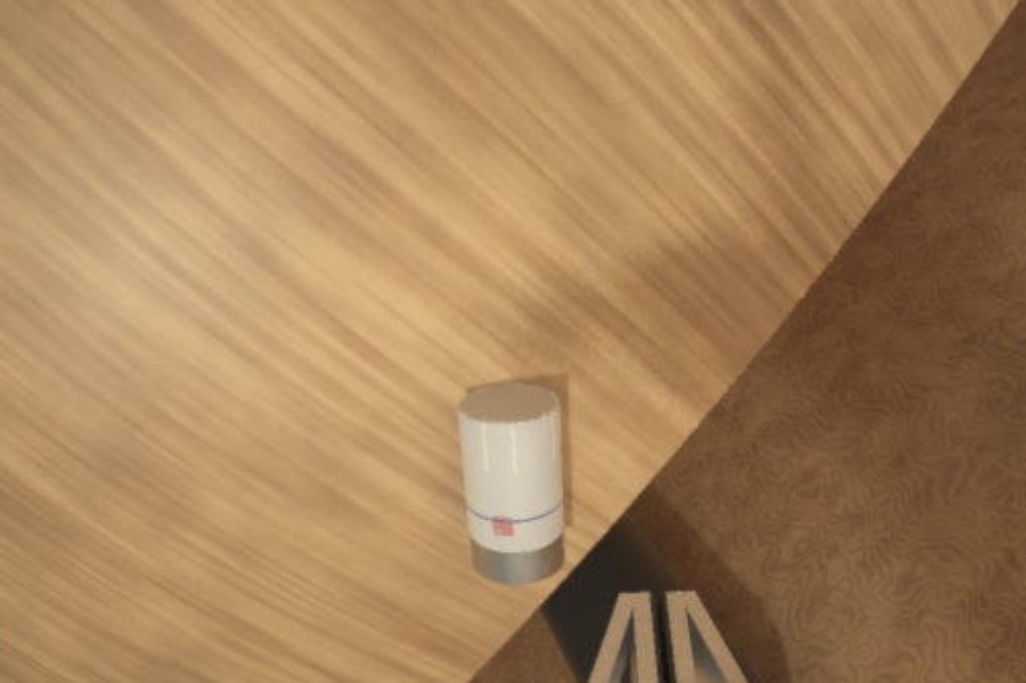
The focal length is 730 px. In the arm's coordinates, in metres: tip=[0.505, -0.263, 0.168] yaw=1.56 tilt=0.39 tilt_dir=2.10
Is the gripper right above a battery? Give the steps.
Battery: pixel (513, 482)
Where the gripper would land: (455, 321)
Error right in the image ~ 0.009 m
Error up in the image ~ -0.044 m
Image right, in the arm's axes = (cos(yaw), sin(yaw)) = (cos(1.56), sin(1.56)) = (0.011, 1.000)
Image up, in the arm's axes = (-sin(yaw), cos(yaw)) = (-1.000, 0.011)
Move = error right * image right + error up * image up = 0.009 * (0.011, 1.000) + (-0.044) * (-1.000, 0.011) = (0.044, 0.009) m
Goal = tip + move = (0.505, -0.263) + (0.044, 0.009) = (0.549, -0.254) m
Length of the move = sqrt(0.044**2 + 0.009**2) = 0.045 m
Lined up (within 0.02 m)? 0.045 >= 0.02, so no
